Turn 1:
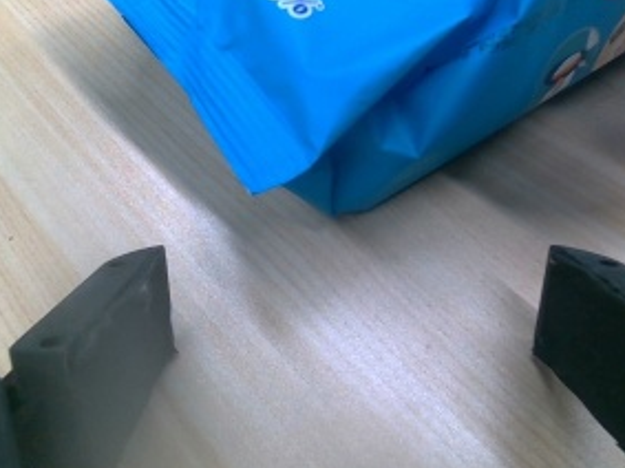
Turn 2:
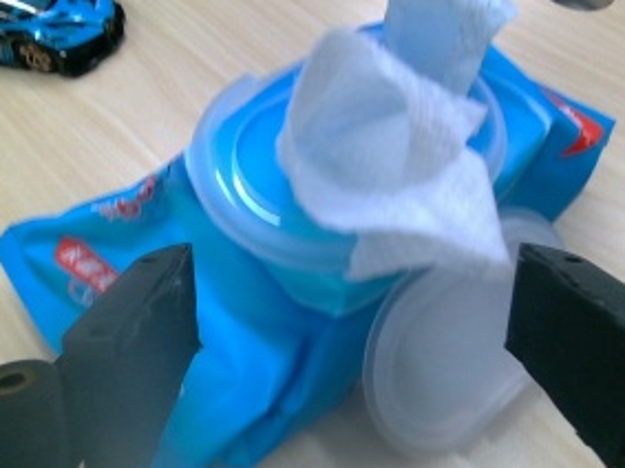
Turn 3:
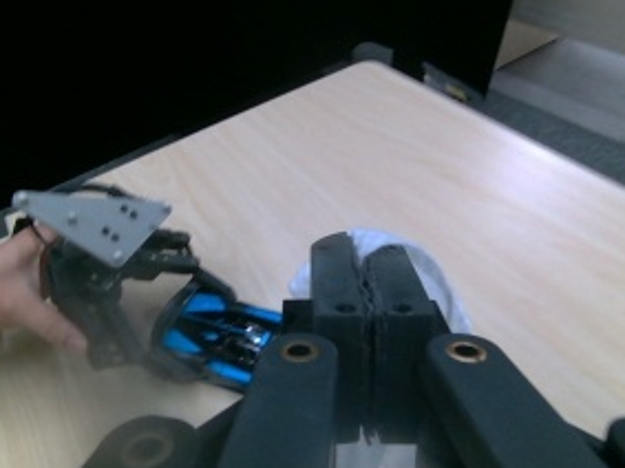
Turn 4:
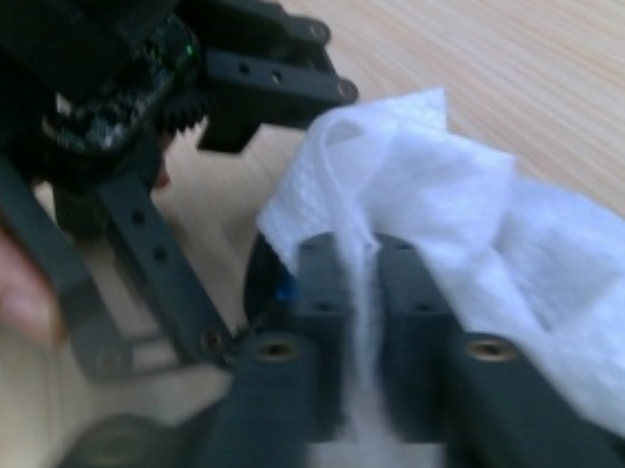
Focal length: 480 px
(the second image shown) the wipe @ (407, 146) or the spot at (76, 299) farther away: The spot at (76, 299).
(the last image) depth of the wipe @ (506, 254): 10 centimeters.
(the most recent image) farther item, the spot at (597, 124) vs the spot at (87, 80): The spot at (597, 124).
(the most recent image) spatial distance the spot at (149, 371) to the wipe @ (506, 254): 8 centimeters.
